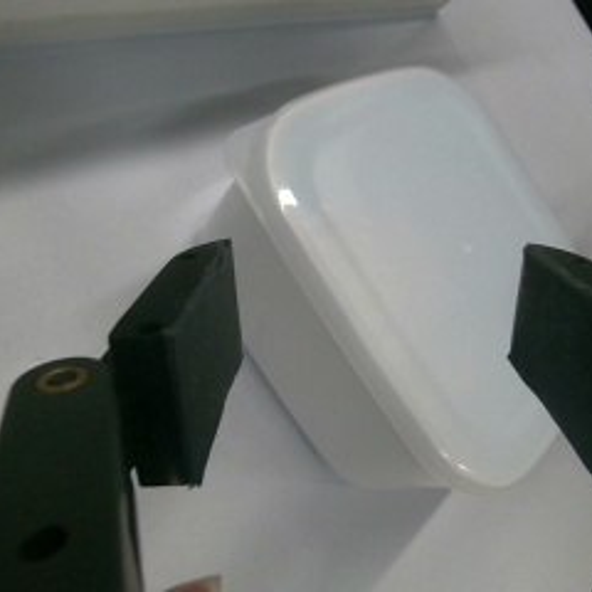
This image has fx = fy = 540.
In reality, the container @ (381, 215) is 11.9 centimetres wide.
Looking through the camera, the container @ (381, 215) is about 15.1 centimetres away.
